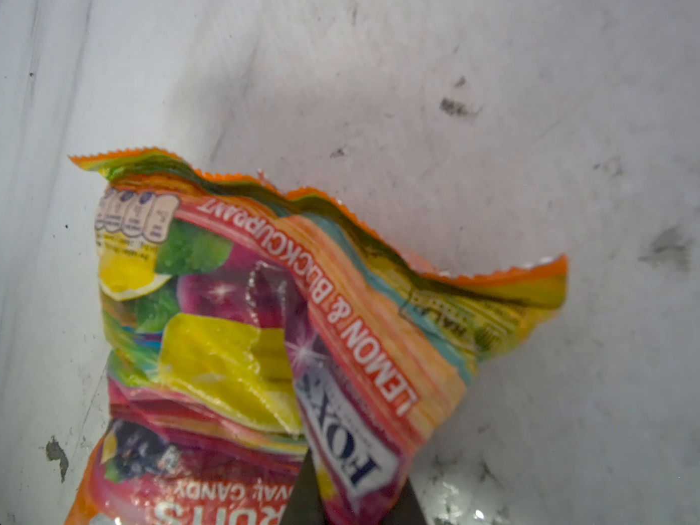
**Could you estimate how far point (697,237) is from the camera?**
around 2.7 in

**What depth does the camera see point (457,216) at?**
around 3.5 in

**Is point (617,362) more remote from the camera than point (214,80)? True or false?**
false

